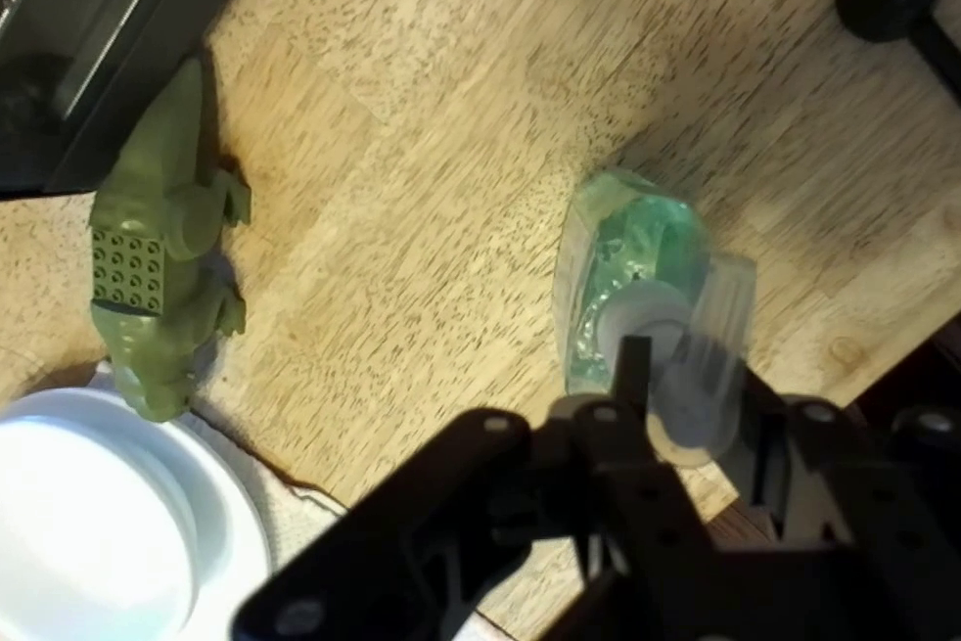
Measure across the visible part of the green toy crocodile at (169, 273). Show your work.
Real size ≈ 14.7 cm
Opposite edges: (169, 82), (169, 418)
Size in pixels = 418 - 82 = 336 px
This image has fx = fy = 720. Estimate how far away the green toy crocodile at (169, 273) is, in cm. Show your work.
Distance = focal length · real size / size in pixels = 720 · 14.7 / 336 = 31.5 cm
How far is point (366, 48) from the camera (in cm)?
30.2
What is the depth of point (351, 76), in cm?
30.6
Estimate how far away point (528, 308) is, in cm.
32.4
